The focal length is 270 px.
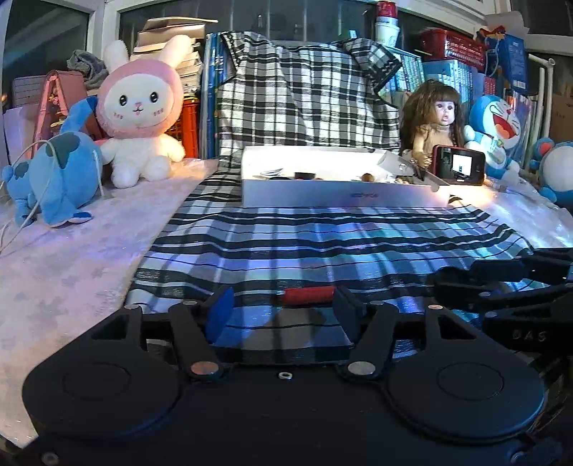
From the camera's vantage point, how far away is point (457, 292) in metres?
0.16

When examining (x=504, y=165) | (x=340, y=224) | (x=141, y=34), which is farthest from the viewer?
(x=504, y=165)

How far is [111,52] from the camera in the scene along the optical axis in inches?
13.72

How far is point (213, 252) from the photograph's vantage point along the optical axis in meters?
0.23

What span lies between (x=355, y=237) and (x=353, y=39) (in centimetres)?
52.4

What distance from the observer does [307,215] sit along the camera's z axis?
30.6 cm

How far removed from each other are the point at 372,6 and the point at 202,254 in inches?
36.57

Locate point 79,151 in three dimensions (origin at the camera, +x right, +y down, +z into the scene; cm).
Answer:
(-30.3, -11.0, 29.8)

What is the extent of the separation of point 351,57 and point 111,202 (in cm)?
56.6

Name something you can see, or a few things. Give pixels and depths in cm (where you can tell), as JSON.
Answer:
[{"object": "pink-hooded bunny plush", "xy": [140, 118], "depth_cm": 38.2}, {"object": "doll", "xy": [437, 125], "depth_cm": 51.0}, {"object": "blue plush", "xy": [54, 179]}, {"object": "red phone", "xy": [458, 165], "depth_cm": 47.5}, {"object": "plaid cloth", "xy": [322, 237], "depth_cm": 26.3}]

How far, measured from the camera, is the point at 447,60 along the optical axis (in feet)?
1.82

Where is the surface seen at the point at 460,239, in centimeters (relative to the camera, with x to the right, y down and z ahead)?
(20.7, 1.7, 26.5)

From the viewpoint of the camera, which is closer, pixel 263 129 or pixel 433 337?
pixel 433 337

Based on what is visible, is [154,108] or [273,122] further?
[273,122]

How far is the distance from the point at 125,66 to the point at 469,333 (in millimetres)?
542

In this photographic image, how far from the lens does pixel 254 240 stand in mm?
254

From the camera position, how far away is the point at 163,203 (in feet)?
1.11

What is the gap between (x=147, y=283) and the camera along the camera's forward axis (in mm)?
181
